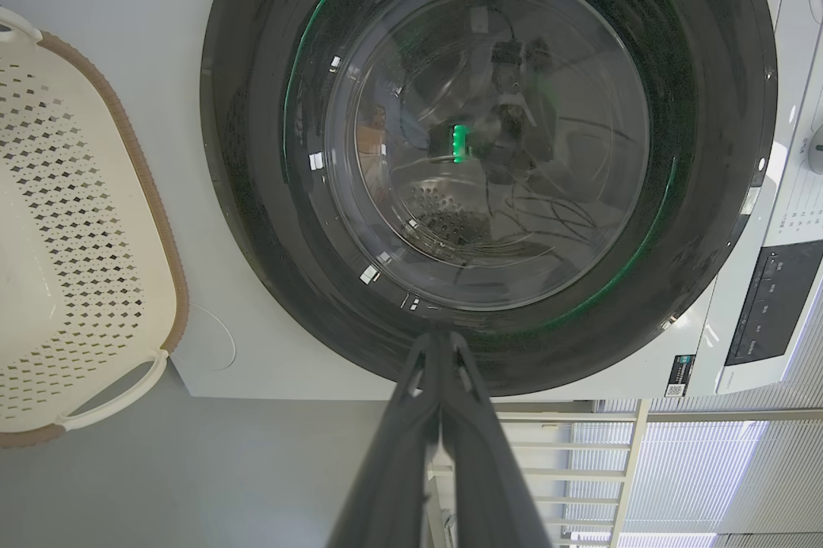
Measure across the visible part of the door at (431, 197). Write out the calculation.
Real span ≈ 44.0 cm
Opposite edges: (218, 197), (754, 197)
Apparent span = 754 − 218 = 536 px
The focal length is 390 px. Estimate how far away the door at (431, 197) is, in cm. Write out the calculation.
Distance = focal length × real span ÷ apparent span = 390 × 44.0 ÷ 536 = 32.0 cm
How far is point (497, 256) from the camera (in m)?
0.384
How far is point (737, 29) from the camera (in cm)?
24.5
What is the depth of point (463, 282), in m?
0.394
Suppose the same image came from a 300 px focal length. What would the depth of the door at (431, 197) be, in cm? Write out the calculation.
Distance = focal length × real span ÷ apparent span = 300 × 44.0 ÷ 536 = 24.6 cm
